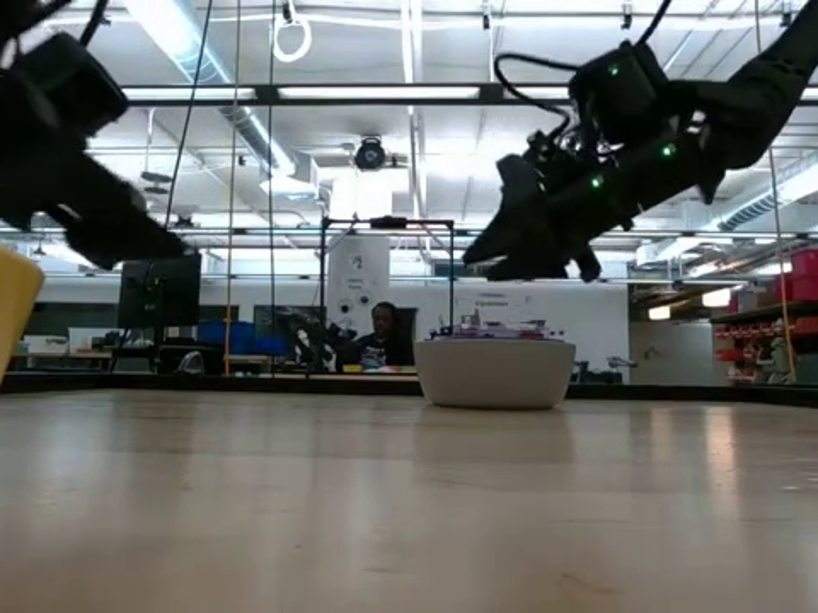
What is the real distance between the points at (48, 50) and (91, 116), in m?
0.04
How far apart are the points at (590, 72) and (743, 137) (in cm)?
13.2
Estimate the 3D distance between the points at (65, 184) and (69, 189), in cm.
0.3
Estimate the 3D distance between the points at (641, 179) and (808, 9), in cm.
17.6
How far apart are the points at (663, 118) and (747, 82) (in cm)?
6.1
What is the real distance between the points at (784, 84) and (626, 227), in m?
0.15
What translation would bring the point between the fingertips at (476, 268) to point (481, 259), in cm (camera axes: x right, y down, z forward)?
0.0, -0.5, -3.7
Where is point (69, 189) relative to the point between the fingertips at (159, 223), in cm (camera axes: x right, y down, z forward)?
-2.6, -1.1, -4.2
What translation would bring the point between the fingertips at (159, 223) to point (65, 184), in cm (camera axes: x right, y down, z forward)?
-2.8, -1.3, -4.2
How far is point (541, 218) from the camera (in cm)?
43.7
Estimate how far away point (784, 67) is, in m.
0.42
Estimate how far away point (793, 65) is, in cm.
42.4
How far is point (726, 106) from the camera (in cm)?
42.3
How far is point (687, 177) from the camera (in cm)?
44.6
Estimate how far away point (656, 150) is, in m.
0.45
